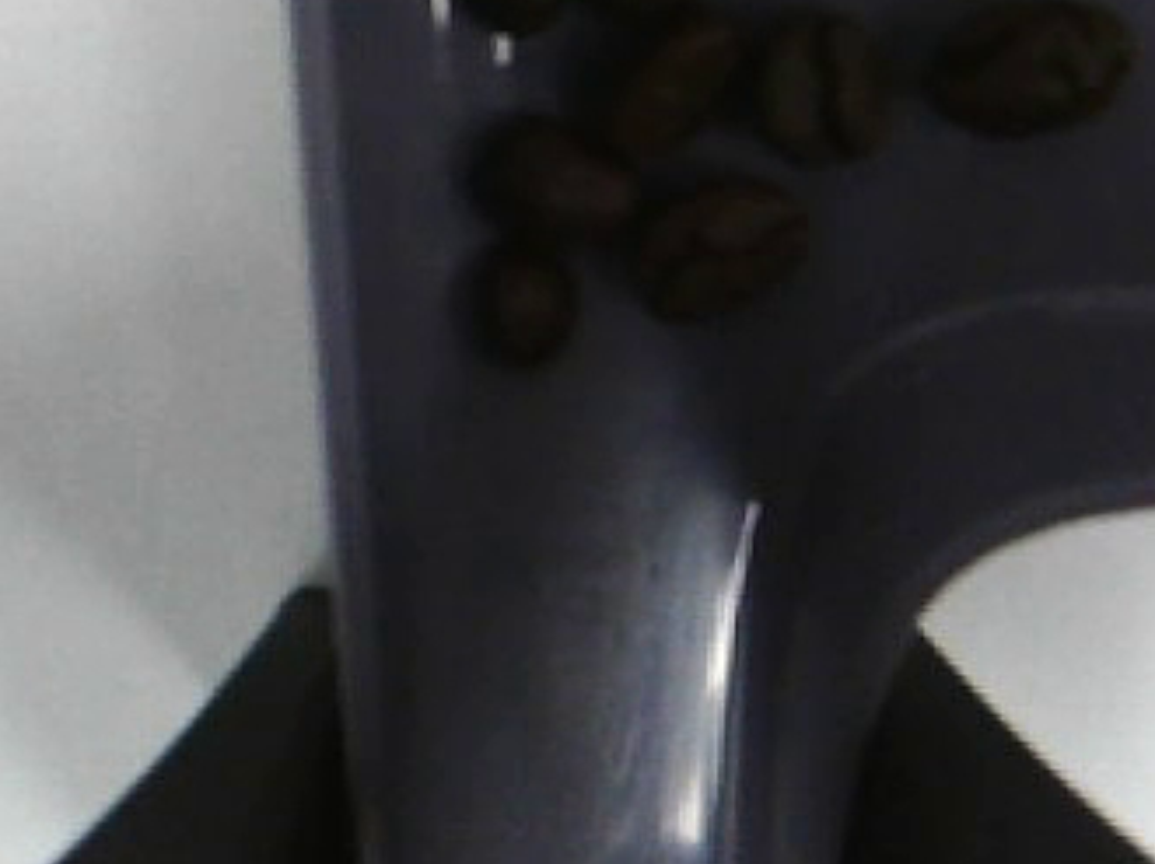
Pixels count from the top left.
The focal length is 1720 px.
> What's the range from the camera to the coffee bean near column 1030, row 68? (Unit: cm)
The camera is 12.2cm from the coffee bean near column 1030, row 68.
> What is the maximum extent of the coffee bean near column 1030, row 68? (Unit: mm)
It comes to about 14mm.
